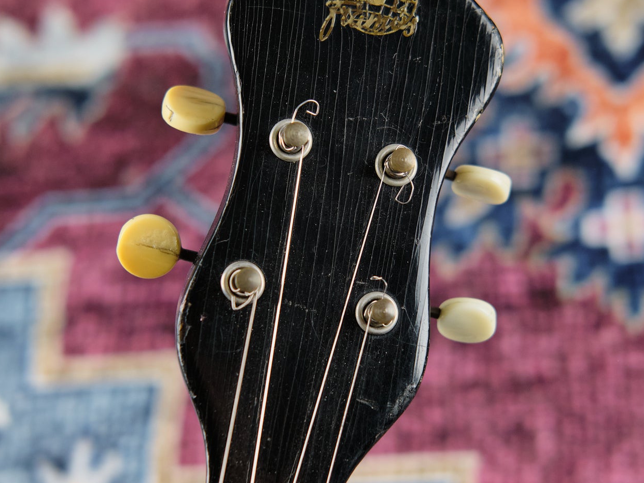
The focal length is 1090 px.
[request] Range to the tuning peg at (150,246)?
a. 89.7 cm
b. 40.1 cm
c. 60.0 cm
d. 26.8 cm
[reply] d. 26.8 cm
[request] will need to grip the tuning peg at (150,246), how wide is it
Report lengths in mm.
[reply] 16 mm
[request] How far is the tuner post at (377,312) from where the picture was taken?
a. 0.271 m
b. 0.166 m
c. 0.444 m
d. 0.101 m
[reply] a. 0.271 m
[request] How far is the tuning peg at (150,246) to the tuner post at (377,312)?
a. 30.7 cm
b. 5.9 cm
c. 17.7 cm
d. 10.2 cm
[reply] b. 5.9 cm
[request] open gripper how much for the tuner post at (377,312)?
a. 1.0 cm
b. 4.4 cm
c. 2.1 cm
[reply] a. 1.0 cm
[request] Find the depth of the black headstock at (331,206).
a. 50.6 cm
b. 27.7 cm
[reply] b. 27.7 cm
